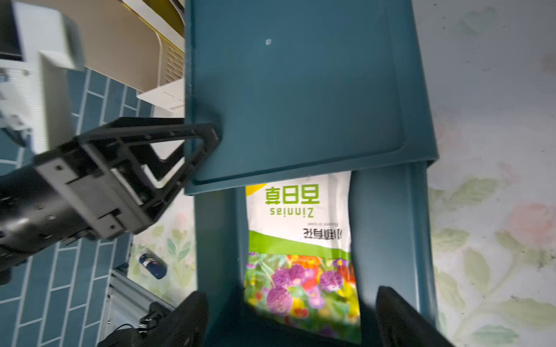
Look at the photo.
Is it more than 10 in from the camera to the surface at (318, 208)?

No

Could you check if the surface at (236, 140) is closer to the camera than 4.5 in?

No

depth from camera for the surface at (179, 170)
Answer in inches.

6.2

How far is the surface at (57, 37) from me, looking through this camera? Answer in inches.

5.4

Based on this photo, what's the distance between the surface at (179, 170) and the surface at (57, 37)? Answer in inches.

4.0

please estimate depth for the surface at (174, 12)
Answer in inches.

15.3

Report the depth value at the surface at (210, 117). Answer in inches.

7.2

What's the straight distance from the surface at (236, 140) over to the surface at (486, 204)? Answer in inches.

12.4

